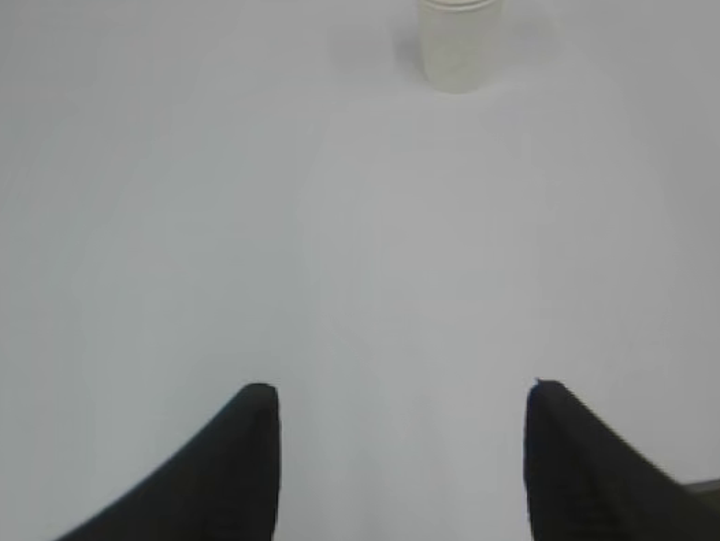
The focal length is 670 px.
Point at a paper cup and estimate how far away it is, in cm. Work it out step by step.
Position in the image: (461, 18)
Edge pixels: (419, 21), (496, 21)
Apparent span = 496 - 419 = 77 px
Actual span ~ 5.4 cm
Distance = focal length * actual span / apparent span = 670 * 5.4 / 77 = 47.0 cm
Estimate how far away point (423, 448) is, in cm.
34.7
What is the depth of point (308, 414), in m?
0.36
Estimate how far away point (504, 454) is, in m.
0.34
